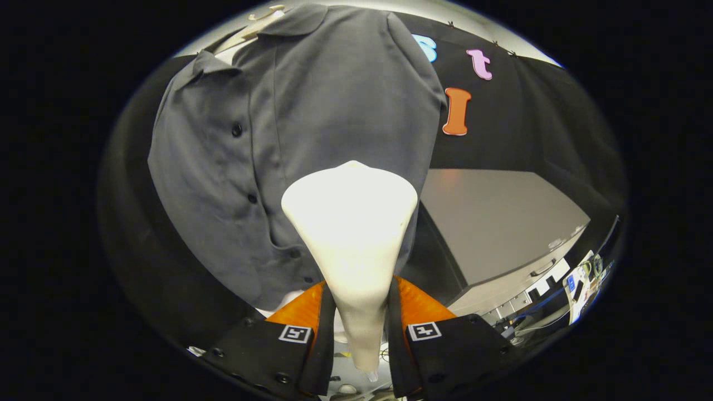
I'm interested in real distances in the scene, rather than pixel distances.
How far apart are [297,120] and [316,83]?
0.053m

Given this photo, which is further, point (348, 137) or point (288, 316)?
point (348, 137)

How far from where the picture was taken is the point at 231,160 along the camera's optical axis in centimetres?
16.8

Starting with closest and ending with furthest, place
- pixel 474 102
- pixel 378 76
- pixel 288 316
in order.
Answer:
pixel 288 316, pixel 378 76, pixel 474 102

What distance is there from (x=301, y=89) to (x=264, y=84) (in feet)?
0.150

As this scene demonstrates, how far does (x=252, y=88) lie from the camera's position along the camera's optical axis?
0.417 feet

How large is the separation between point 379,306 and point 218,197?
9.01 inches

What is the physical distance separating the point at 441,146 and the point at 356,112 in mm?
890

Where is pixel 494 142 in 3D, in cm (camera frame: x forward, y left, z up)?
(87.7, -88.8, 45.9)

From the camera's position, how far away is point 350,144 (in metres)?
0.188

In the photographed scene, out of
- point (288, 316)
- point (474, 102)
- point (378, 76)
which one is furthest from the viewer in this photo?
point (474, 102)

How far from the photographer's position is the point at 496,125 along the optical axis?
0.801 m

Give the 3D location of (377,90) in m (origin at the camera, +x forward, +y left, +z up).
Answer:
(0.159, -0.017, 0.141)

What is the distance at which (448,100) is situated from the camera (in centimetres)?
73.2

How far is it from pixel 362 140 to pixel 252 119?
0.431 feet

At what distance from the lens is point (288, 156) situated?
0.184 metres

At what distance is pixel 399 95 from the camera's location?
164mm

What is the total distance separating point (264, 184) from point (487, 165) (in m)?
1.270

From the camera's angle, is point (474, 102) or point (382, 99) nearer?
point (382, 99)

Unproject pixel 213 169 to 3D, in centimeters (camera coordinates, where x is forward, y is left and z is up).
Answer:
(16.3, 18.8, 4.9)

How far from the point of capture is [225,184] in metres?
0.177

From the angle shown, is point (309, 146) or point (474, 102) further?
point (474, 102)

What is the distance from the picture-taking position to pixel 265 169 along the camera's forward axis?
185 mm
